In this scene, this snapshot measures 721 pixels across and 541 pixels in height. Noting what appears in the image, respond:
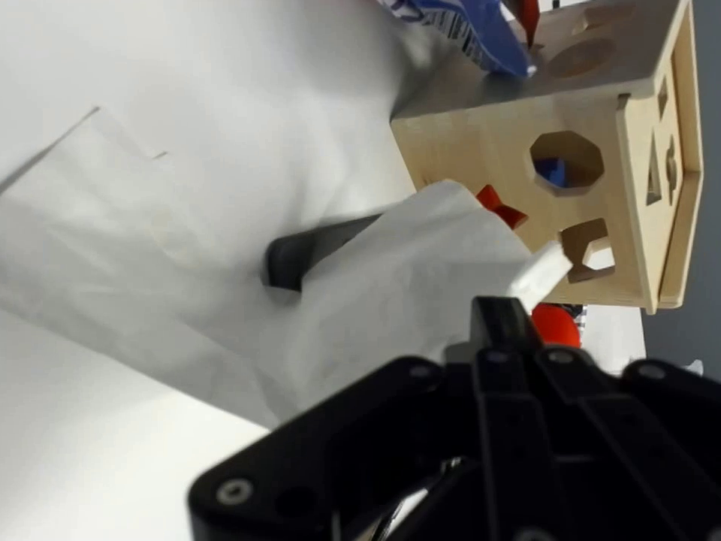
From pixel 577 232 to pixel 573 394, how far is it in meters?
0.246

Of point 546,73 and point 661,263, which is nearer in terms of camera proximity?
point 546,73

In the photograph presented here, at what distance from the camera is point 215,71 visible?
221 millimetres

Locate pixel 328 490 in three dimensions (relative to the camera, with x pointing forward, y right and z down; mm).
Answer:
(89, -5, 35)

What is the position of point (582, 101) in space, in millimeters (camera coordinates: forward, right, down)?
(251, 104, -79)

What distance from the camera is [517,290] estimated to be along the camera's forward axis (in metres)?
0.188

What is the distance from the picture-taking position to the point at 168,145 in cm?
20.5

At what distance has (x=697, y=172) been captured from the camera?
1.218ft

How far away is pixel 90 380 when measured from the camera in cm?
18.4

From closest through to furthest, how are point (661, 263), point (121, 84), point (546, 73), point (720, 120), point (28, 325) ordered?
point (28, 325) < point (121, 84) < point (546, 73) < point (661, 263) < point (720, 120)

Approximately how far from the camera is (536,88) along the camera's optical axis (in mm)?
271

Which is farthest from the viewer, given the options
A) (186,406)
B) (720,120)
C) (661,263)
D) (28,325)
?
(720,120)

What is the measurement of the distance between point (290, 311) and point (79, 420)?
0.086m

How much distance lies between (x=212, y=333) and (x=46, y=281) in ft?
0.199

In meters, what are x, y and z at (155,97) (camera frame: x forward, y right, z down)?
(0.201, -0.072, -0.062)

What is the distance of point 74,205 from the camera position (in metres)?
0.179

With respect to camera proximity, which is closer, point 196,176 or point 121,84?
point 121,84

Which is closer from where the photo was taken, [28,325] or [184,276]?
[28,325]

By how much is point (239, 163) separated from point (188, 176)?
0.026 meters

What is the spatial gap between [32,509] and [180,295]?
7.9cm

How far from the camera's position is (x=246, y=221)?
9.25 inches

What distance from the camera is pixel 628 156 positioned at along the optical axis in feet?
0.807
